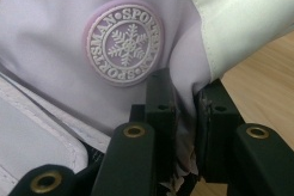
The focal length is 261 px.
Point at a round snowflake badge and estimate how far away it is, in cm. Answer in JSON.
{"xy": [123, 44], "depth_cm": 9.0}
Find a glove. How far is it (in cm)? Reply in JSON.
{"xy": [50, 13], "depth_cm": 8.7}
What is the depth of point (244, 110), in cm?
26.9
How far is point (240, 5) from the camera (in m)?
0.09
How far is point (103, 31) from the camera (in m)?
0.09
